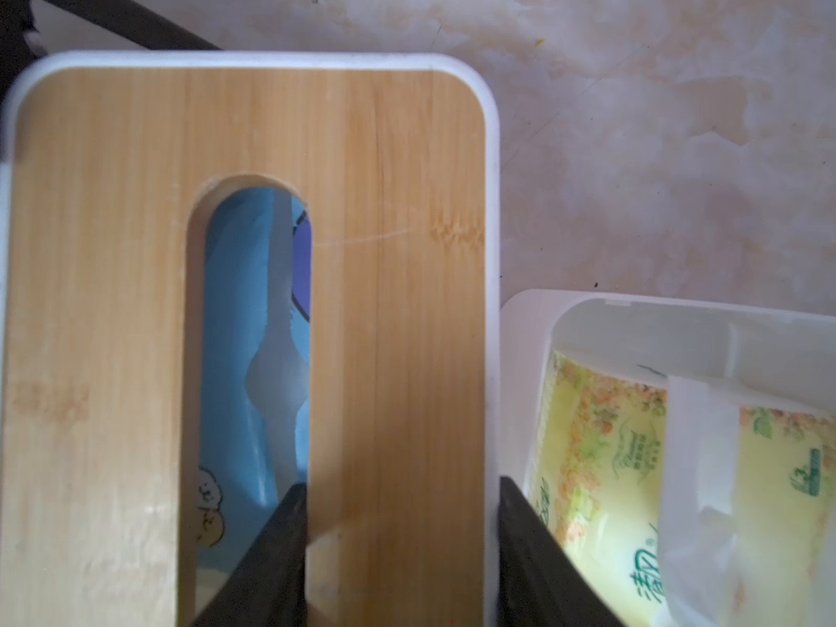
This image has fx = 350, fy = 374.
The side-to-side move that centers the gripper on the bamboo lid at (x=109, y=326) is 6.8 cm to the left.
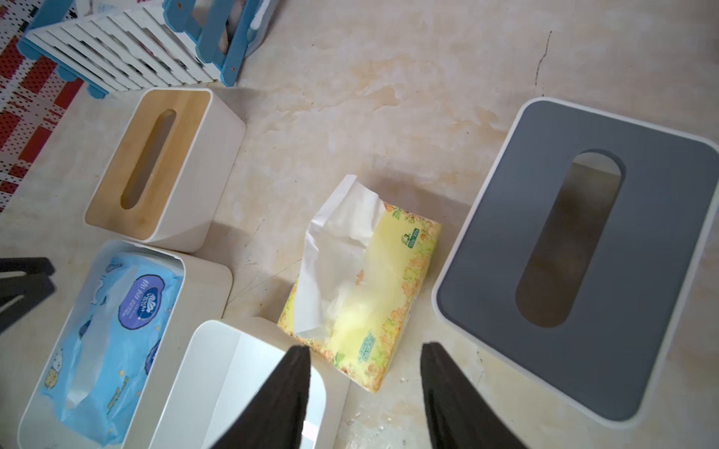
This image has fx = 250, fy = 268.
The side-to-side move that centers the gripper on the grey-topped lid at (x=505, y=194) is 10.0 cm to the right.
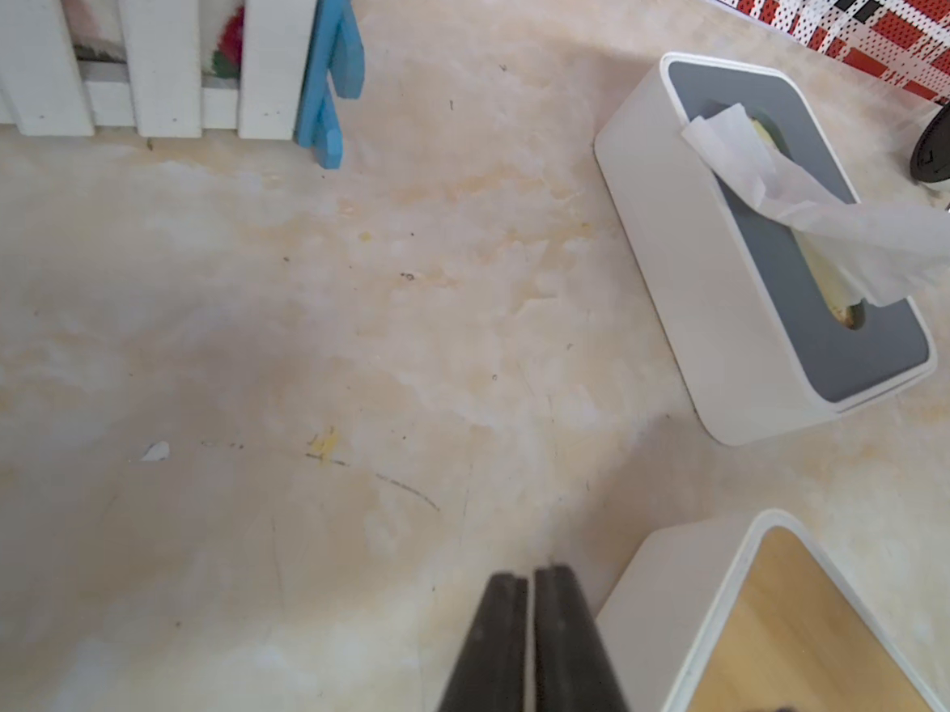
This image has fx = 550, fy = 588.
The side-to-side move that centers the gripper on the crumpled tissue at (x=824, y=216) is 12.5 cm to the right.
